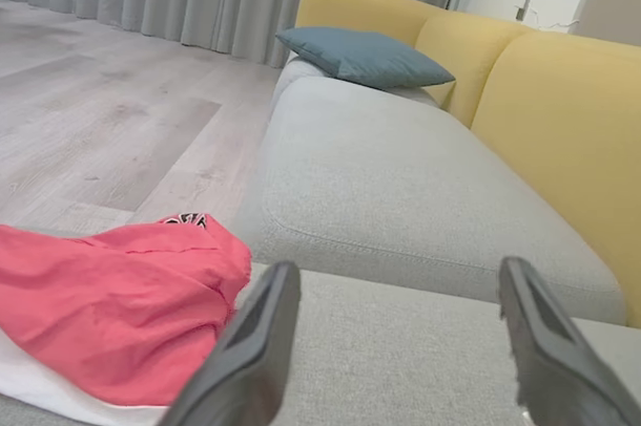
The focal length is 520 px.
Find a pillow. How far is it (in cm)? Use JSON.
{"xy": [360, 58], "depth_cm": 166.6}
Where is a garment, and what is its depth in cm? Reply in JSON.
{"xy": [71, 322], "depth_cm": 27.1}
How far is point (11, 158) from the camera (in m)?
1.280
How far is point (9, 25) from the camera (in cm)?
256.5
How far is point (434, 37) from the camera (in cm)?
239.6
